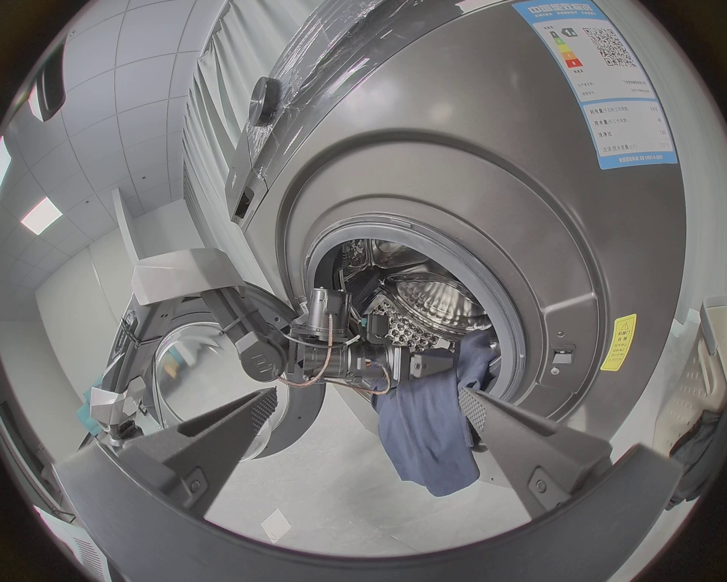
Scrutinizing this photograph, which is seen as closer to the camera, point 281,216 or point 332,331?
point 332,331

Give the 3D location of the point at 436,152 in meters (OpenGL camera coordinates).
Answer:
(0.049, 0.093, -0.111)

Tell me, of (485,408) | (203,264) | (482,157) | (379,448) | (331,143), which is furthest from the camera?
(379,448)

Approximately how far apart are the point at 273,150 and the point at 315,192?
0.08 meters

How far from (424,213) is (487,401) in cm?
13.4

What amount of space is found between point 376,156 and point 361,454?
2.470 feet

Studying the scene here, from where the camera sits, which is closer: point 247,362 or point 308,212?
point 247,362

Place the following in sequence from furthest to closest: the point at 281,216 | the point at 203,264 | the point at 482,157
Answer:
the point at 281,216 > the point at 203,264 > the point at 482,157

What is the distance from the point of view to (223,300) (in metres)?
0.20

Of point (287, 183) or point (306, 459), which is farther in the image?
point (306, 459)

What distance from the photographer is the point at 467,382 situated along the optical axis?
0.785 feet

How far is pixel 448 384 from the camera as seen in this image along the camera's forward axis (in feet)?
0.83

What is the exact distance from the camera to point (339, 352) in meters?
0.23

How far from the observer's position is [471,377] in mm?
242

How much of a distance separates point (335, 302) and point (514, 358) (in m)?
0.19

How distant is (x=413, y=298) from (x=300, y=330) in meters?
0.43

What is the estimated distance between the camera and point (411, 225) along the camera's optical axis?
0.15 m

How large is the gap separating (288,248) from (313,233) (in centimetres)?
8.3

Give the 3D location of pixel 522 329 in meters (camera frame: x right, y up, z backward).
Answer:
(0.129, -0.032, -0.131)

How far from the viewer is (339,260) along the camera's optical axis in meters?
0.32

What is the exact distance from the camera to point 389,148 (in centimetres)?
12.9

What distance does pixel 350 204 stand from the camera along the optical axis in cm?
18.8

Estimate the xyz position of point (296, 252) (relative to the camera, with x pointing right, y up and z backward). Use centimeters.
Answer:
(-10.6, 5.9, -29.9)
